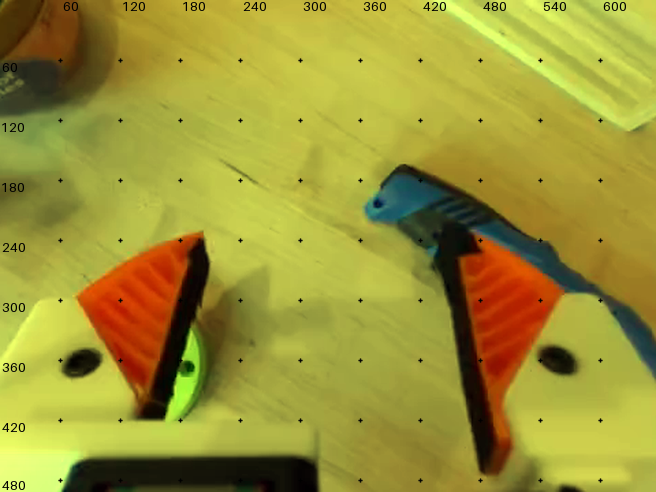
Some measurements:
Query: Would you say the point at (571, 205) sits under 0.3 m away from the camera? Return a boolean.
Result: False
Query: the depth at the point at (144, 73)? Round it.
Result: 0.37 m.
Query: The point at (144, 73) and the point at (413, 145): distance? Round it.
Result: 0.21 m.
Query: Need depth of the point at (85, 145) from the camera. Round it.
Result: 0.36 m.
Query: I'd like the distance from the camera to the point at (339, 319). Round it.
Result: 0.34 m.
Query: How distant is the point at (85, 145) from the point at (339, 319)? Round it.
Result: 0.22 m.
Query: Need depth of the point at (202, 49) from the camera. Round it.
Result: 0.38 m.
